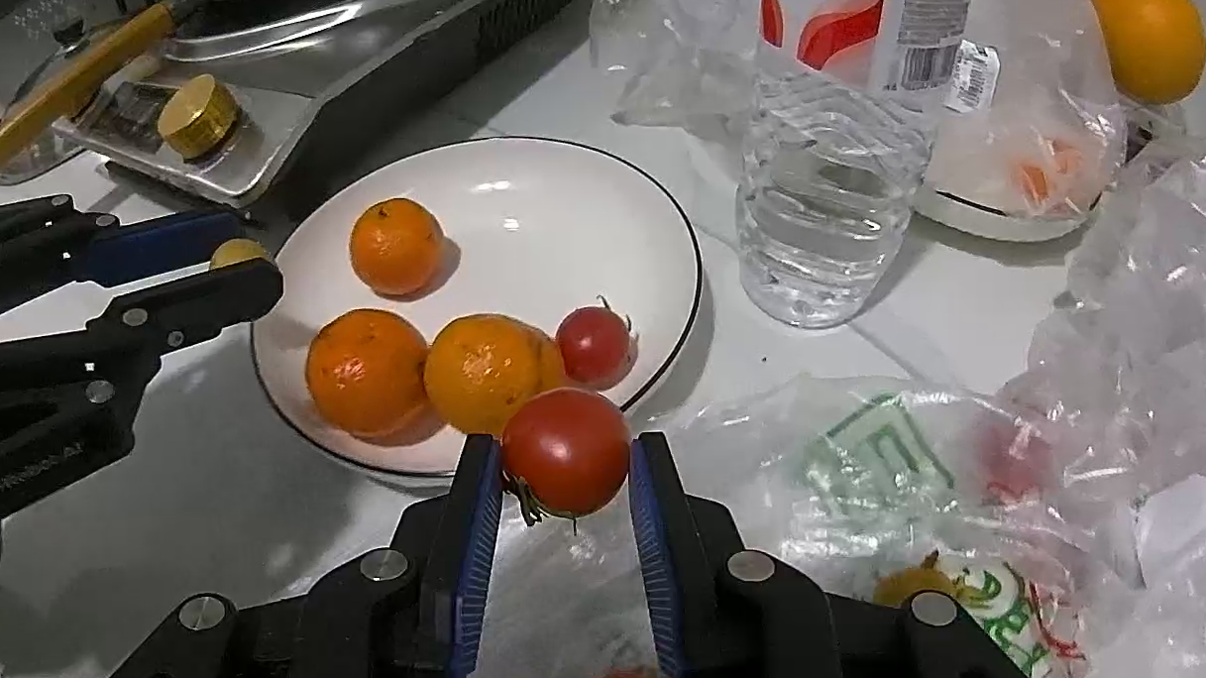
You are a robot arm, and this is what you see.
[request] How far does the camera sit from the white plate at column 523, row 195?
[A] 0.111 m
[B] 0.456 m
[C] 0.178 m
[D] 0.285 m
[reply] [D] 0.285 m
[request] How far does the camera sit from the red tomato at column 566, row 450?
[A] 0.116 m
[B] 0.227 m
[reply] [A] 0.116 m
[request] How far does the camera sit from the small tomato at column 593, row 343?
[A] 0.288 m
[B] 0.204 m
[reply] [B] 0.204 m
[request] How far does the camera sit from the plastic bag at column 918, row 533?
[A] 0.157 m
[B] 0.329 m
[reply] [A] 0.157 m
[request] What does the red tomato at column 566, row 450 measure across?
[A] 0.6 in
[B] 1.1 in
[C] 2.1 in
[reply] [B] 1.1 in
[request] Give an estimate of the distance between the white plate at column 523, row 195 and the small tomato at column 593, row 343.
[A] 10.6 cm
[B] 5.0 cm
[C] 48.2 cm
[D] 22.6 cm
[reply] [A] 10.6 cm
